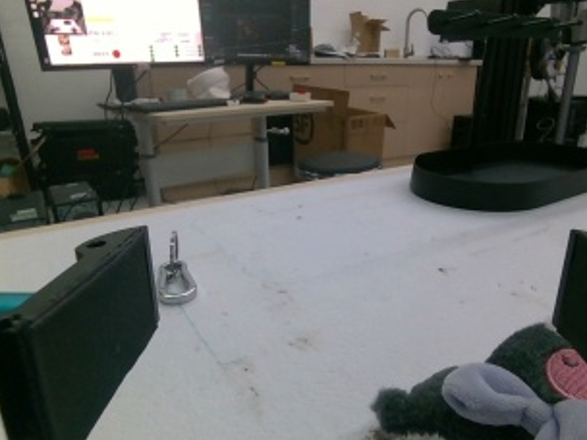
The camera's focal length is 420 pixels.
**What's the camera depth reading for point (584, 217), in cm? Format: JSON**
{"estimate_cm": 38.9}

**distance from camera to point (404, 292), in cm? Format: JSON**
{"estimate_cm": 26.6}

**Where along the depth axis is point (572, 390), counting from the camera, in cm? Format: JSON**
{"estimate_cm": 11.8}

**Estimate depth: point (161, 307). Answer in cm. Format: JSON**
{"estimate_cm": 25.9}

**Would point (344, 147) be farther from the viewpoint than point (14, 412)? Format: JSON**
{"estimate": true}

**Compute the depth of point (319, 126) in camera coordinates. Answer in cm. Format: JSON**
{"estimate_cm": 248.0}

